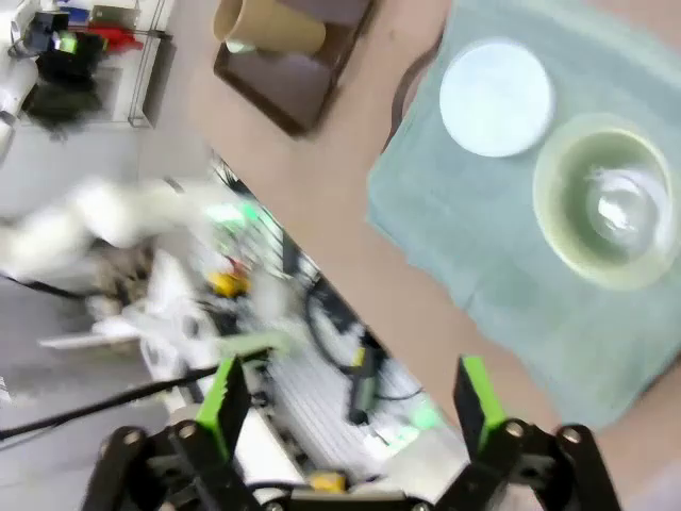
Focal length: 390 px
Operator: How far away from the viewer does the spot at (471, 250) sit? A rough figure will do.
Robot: 40 cm
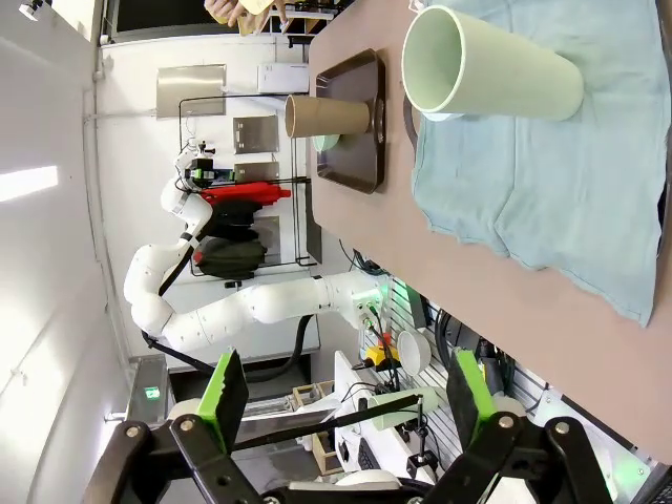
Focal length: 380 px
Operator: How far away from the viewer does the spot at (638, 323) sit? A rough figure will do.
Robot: 26 cm
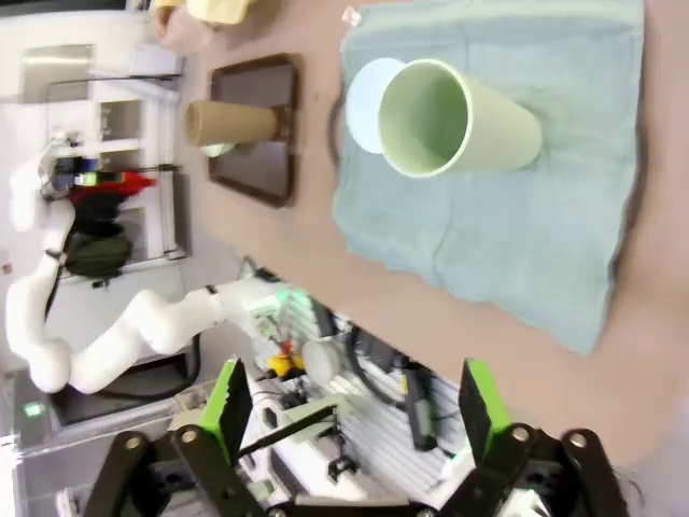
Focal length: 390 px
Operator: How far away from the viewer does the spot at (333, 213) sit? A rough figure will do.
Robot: 57 cm
